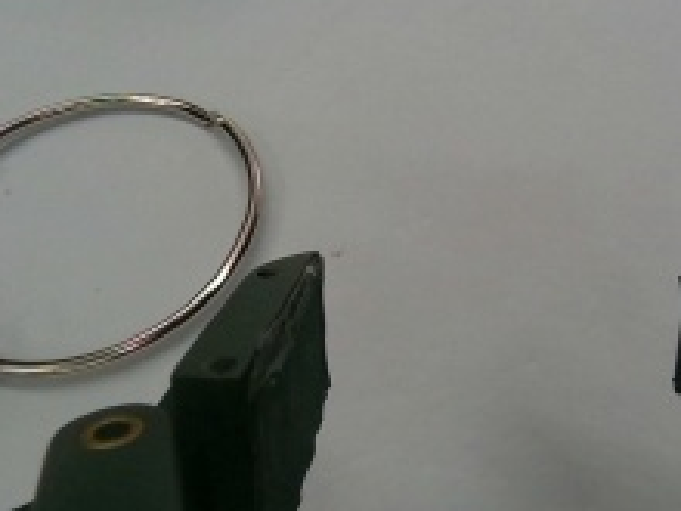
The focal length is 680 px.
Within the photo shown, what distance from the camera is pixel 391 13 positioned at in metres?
0.214

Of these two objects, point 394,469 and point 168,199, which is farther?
point 168,199

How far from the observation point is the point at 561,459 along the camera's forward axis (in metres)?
0.126

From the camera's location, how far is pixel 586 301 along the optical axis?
0.474ft

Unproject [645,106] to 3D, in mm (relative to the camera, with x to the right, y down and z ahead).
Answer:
(84, -41, 176)

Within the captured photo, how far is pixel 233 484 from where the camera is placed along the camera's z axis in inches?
2.74

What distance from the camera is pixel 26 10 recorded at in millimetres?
240

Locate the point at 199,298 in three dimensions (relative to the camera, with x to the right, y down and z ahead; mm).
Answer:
(-30, 10, 156)

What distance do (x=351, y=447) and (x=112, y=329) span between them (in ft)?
0.204

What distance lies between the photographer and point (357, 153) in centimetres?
18.1

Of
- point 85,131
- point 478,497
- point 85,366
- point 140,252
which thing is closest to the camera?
point 478,497

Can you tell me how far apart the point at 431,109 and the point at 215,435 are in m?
0.136

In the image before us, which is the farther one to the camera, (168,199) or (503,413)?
(168,199)

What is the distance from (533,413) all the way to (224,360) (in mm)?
82

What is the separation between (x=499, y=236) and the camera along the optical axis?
0.519 ft

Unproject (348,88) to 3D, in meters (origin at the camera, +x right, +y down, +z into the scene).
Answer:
(0.003, -0.048, 0.196)

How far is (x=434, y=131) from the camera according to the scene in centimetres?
18.1

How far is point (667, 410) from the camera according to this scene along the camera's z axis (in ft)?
0.419

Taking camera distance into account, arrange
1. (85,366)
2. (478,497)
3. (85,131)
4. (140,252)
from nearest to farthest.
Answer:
(478,497)
(85,366)
(140,252)
(85,131)

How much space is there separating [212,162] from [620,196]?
107mm

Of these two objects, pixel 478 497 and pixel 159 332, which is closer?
pixel 478 497

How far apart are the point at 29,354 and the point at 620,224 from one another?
0.139m

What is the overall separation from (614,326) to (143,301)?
107 mm
